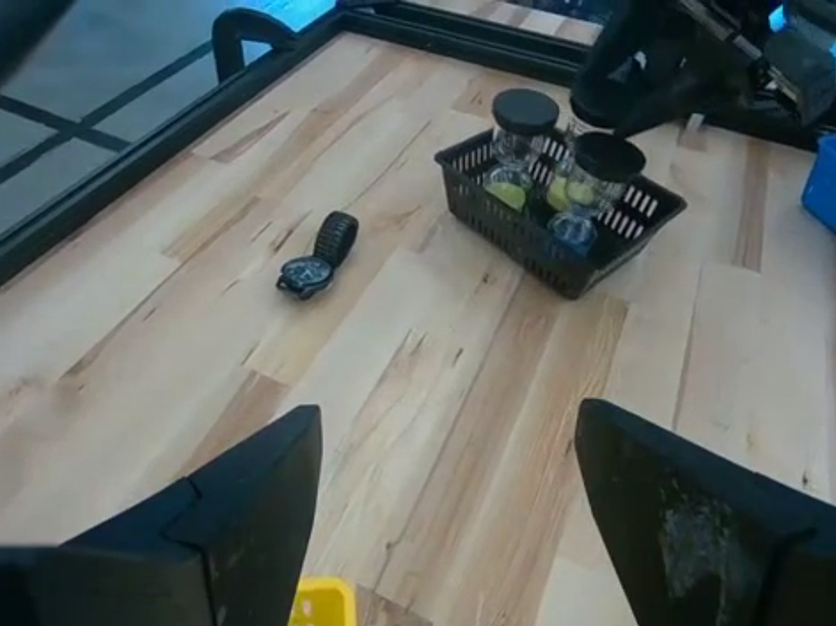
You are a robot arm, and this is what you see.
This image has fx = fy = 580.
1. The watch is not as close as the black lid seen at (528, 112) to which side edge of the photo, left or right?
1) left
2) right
2
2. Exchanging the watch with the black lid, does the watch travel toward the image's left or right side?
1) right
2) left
1
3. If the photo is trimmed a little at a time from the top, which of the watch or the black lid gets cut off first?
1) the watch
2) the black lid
2
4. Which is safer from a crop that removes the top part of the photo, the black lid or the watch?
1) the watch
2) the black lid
1
